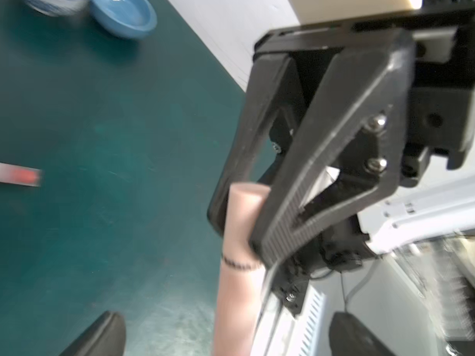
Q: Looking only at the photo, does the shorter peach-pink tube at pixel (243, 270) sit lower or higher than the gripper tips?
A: higher
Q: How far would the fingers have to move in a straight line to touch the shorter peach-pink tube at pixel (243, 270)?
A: 2.0 centimetres
